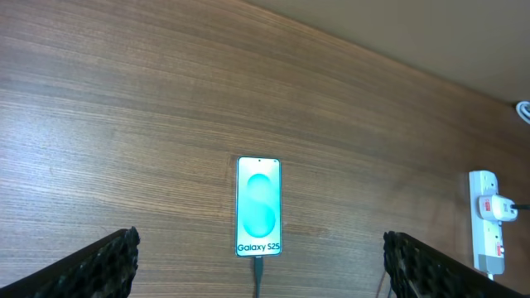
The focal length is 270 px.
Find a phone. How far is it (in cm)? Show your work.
Location: (258, 177)
Endpoints: (258, 157), (258, 255)
Apparent span = 255 − 157 = 98 px
True span ≈ 14.4 cm
Distance = focal length × true span ÷ apparent span = 270 × 14.4 ÷ 98 = 39.7 cm
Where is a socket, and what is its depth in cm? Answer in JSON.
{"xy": [486, 230], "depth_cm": 53.4}
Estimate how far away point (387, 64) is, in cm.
56.5
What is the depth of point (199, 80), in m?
0.419
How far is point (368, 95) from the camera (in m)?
0.530
